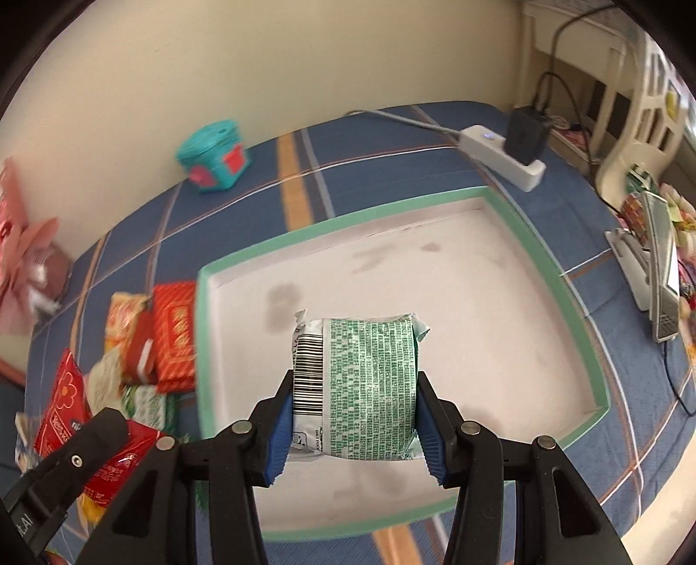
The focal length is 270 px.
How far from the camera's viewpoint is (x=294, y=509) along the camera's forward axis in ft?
0.50

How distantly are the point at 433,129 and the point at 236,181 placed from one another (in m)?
0.30

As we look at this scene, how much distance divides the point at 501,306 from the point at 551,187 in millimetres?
218

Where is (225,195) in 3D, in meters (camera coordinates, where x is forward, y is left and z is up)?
(0.317, 0.175, 0.153)

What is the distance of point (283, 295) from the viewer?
22.9cm

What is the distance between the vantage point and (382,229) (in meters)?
0.24

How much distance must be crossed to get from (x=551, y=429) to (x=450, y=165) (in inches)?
11.94

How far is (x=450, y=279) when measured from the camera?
216 millimetres

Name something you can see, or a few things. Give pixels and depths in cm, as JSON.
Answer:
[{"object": "white tray", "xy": [479, 278], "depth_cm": 21.2}, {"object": "black plug", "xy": [527, 135], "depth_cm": 20.5}]

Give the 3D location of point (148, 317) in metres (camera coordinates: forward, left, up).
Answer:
(0.216, 0.210, -0.011)

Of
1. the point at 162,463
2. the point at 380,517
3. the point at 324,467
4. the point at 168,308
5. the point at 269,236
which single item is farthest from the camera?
the point at 269,236

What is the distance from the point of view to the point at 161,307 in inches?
8.44

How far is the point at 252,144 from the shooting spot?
0.38 meters

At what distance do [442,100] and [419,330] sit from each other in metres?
0.51

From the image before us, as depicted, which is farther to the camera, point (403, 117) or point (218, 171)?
point (403, 117)

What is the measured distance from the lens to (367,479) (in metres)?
0.16

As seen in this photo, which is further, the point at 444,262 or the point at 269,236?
the point at 269,236

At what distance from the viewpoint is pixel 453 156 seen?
0.958 feet
